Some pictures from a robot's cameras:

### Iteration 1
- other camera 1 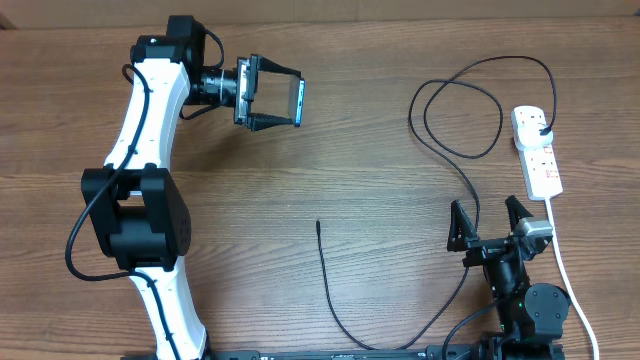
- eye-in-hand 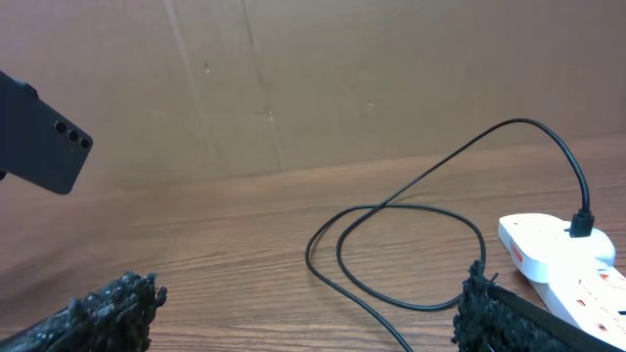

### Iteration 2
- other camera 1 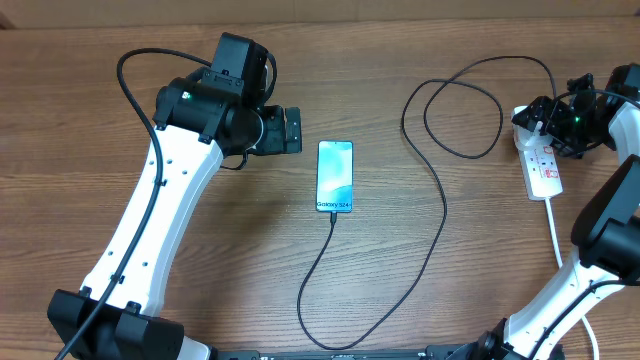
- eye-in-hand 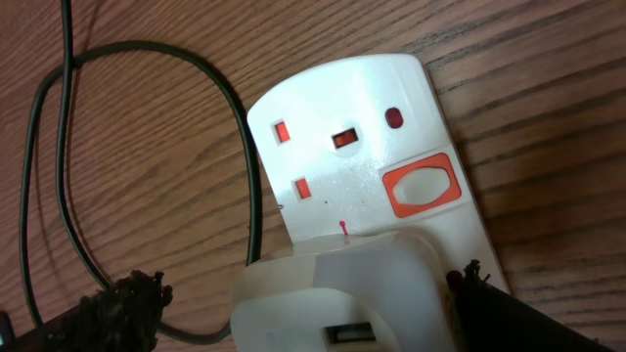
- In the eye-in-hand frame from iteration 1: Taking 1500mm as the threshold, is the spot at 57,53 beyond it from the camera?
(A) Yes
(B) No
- B
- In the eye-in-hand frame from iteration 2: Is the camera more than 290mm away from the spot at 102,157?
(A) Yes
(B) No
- B
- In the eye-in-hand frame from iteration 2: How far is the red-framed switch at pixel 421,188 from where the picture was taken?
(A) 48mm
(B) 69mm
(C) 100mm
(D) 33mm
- C
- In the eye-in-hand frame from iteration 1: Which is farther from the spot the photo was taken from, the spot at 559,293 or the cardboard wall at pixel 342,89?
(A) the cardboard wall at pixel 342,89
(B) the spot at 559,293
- A
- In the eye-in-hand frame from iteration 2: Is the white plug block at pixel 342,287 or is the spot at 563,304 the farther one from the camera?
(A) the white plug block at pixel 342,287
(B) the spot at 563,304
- B
